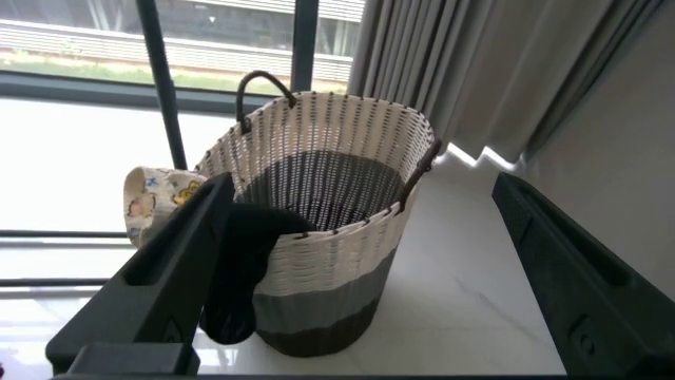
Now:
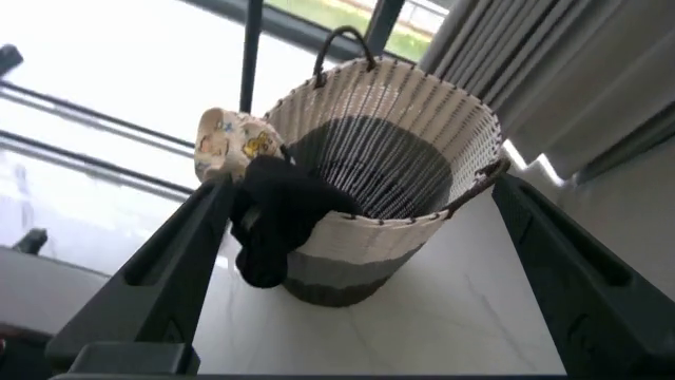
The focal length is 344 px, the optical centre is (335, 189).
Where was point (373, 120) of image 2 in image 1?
[313, 154]
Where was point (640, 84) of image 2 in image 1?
[540, 61]
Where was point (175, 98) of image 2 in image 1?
[117, 194]
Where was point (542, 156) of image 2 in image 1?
[486, 149]
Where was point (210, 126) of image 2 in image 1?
[136, 189]
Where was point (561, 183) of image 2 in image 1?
[512, 166]
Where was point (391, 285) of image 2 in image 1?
[385, 312]
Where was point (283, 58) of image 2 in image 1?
[218, 130]
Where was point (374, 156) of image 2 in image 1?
[327, 189]
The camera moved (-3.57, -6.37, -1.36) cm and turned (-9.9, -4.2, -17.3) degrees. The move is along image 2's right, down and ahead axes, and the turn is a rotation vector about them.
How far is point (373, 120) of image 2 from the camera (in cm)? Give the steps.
Match in image 1: (313, 154)
Lens distortion: small
Without the rotation = (313, 154) rotated by (9.9, 4.2, 17.3) degrees = (359, 92)
Parallax in y = 92 − 120 = -28 px
Pixels from centre = 92 − 189 = -97 px
Depth = (focal length × move down − pixels from centre × move ahead) ÷ parallax = (344 × (-6.37) − (-97) × (-1.36)) ÷ (-28) = (-2191.28 − 131.92) ÷ (-28) = -2323.2 ÷ (-28) = 83.0 cm
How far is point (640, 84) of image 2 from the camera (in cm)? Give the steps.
Match in image 1: (540, 61)
Lens distortion: small
Without the rotation = (540, 61) rotated by (9.9, 4.2, 17.3) degrees = (634, 62)
Parallax in y = 62 − 84 = -22 px
Pixels from centre = 62 − 189 = -127 px
Depth = (focal length × move down − pixels from centre × move ahead) ÷ parallax = (344 × (-6.37) − (-127) × (-1.36)) ÷ (-22) = (-2191.28 − 172.72) ÷ (-22) = -2364 ÷ (-22) = 107.5 cm
